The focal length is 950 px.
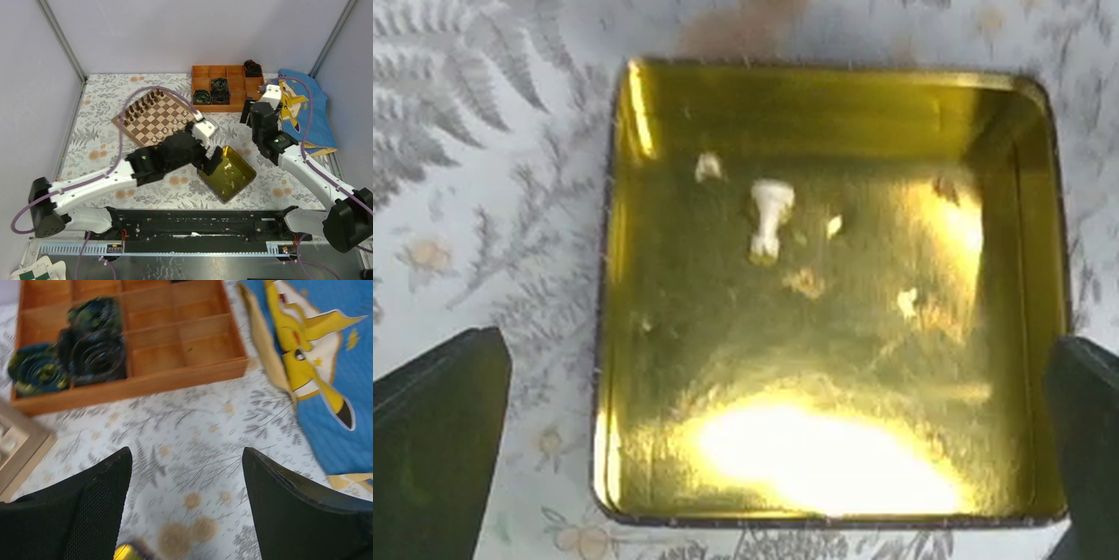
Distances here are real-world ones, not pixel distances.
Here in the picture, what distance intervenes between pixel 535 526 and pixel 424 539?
26.5cm

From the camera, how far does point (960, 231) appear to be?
401mm

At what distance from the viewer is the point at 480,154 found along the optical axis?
1.330 ft

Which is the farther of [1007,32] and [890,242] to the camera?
[1007,32]

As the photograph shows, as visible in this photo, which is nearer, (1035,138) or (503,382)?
(503,382)

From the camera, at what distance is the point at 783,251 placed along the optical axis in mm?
396

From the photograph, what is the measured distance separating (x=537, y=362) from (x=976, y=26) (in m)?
0.244

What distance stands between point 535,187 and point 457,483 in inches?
11.30

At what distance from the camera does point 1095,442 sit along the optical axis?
0.407 ft

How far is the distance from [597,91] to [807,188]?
10.1 centimetres

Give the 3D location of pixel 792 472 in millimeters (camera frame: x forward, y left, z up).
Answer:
(377, -19, -75)

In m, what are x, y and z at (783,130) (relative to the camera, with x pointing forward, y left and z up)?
(0.402, -0.017, 0.064)

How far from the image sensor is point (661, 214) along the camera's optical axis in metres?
0.397

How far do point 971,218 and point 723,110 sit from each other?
0.377ft

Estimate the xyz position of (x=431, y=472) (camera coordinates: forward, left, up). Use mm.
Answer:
(120, 38, -23)

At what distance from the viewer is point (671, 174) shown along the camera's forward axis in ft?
1.317

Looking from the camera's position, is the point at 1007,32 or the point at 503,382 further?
the point at 1007,32

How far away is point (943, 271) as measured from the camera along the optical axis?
397mm

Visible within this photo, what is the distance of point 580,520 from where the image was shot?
0.373 meters

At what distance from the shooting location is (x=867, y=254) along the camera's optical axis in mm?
397

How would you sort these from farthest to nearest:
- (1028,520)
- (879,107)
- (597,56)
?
(597,56) → (879,107) → (1028,520)

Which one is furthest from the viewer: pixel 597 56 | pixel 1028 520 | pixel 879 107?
pixel 597 56

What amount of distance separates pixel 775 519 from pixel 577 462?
81 mm
